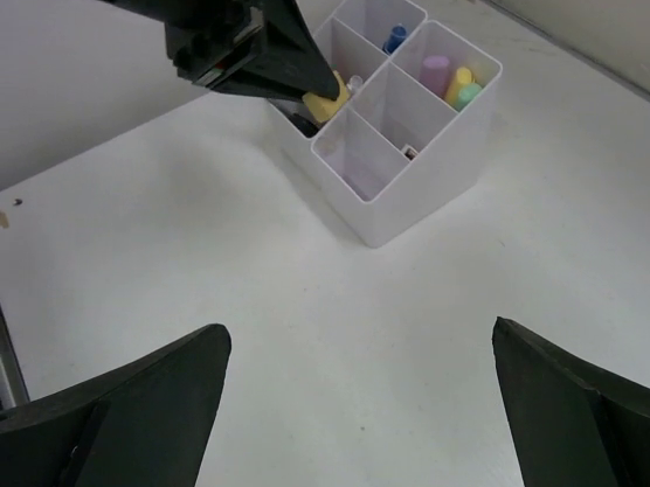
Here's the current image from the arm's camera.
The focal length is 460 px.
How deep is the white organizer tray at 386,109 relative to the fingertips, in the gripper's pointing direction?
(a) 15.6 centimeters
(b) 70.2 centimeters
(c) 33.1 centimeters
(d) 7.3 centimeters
(c) 33.1 centimeters
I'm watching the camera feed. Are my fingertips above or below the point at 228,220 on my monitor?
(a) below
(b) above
(a) below
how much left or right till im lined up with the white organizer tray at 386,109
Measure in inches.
0.7 inches to the right.
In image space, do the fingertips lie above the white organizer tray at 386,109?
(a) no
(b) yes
(a) no
